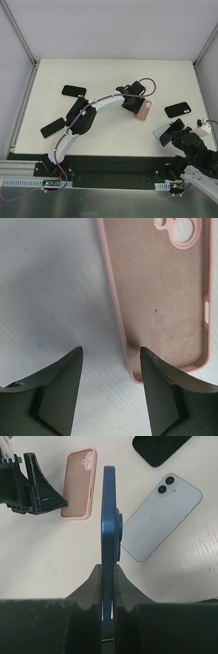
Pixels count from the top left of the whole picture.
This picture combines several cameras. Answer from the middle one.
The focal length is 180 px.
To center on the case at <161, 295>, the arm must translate right.
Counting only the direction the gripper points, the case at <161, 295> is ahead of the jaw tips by 2.9 centimetres.
